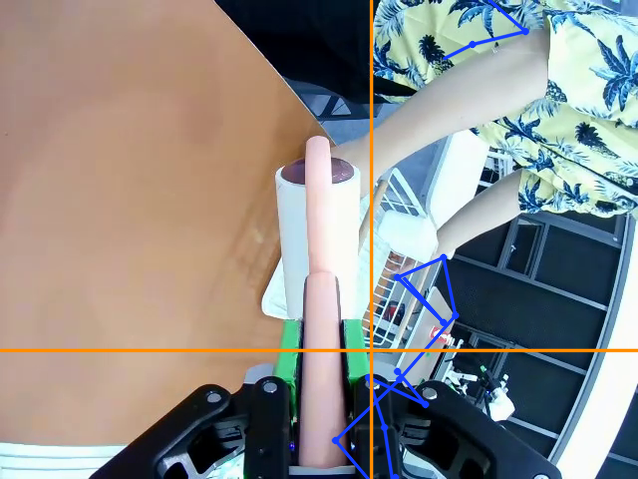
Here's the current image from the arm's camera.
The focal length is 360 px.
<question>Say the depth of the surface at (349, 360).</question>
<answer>129 mm</answer>
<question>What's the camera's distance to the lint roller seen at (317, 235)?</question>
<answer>171 mm</answer>
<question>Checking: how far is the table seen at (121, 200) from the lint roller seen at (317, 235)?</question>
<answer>285 mm</answer>
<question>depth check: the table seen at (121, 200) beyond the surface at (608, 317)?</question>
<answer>No</answer>
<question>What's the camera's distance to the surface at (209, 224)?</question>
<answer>470 mm</answer>
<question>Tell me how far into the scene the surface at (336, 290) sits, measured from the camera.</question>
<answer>167 mm</answer>
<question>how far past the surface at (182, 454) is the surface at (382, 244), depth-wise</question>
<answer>853 mm</answer>
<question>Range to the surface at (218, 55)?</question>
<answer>392 mm</answer>
